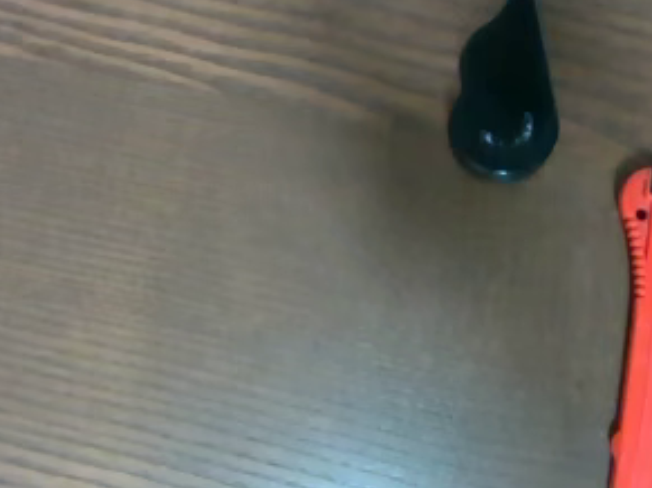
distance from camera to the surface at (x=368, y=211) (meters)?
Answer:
Approximately 0.322m
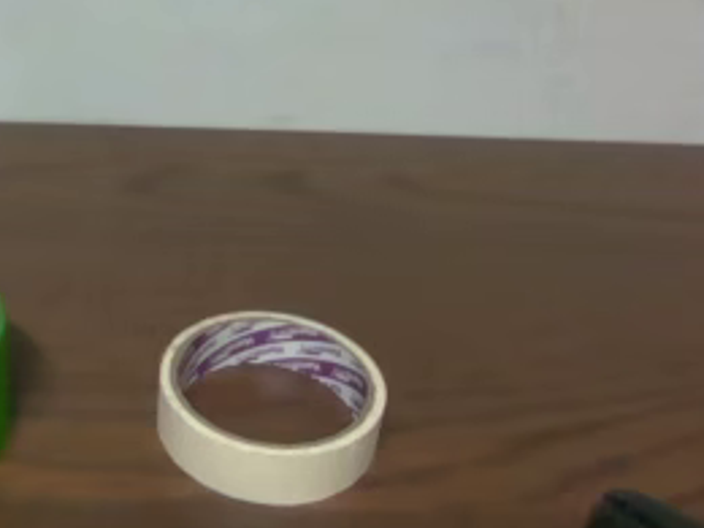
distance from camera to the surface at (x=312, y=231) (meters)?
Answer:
Approximately 0.510m
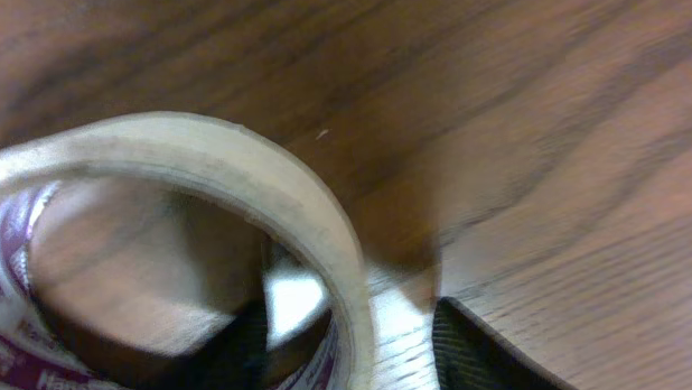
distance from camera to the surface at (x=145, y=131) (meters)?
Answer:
Approximately 0.072m
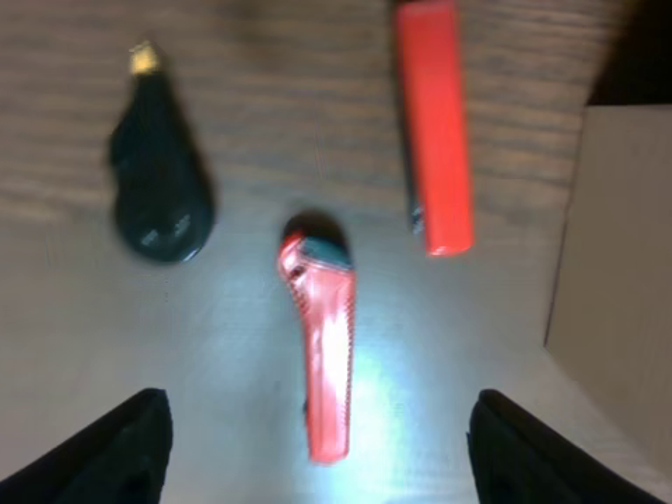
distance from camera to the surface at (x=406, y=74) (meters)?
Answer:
Approximately 0.182m
